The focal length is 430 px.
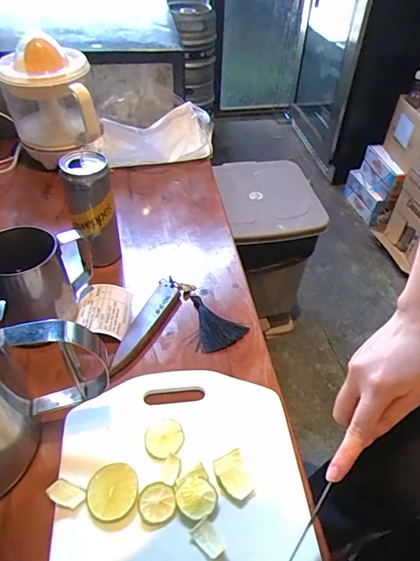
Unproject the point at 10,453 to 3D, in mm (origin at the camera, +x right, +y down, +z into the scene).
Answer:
(-181, 157, 393)

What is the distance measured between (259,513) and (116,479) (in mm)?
127

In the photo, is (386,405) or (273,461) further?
(273,461)

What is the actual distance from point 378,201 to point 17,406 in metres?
1.79

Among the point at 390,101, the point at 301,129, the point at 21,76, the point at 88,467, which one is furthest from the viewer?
the point at 301,129

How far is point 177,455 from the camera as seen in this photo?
39.8 centimetres

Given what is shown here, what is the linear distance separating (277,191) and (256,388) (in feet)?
2.69

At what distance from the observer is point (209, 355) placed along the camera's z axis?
0.49 meters

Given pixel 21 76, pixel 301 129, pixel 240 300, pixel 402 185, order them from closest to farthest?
pixel 240 300, pixel 21 76, pixel 402 185, pixel 301 129

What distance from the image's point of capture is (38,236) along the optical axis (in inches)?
19.01

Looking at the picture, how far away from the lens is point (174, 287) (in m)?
0.55

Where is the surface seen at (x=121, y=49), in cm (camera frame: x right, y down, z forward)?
(-16.4, -43.0, 80.5)

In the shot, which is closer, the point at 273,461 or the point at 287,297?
the point at 273,461

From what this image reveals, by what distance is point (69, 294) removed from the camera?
52.2 cm

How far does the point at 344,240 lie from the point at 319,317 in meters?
0.54

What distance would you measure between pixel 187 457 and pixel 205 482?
0.03m

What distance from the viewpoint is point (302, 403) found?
127.3 cm

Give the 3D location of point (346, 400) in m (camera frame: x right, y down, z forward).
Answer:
(0.119, 0.104, 0.375)

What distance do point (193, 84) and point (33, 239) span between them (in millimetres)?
1957

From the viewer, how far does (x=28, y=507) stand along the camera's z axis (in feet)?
1.24

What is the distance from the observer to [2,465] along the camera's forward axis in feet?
1.27

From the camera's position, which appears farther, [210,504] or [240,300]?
[240,300]

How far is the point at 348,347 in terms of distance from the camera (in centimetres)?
147.4
